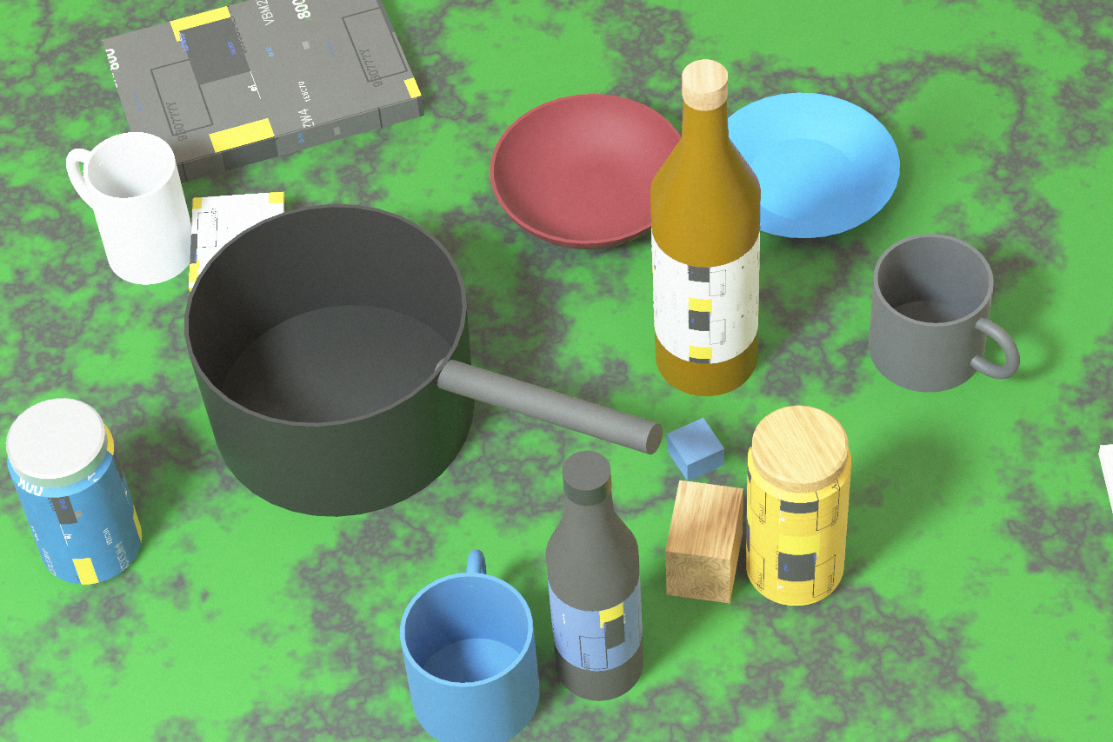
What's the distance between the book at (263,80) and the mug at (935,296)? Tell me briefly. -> Roughly 0.57 metres.
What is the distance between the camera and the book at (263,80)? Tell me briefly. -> That's 2.11 metres.
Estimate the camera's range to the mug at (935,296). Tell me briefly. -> I'd say 1.96 metres.
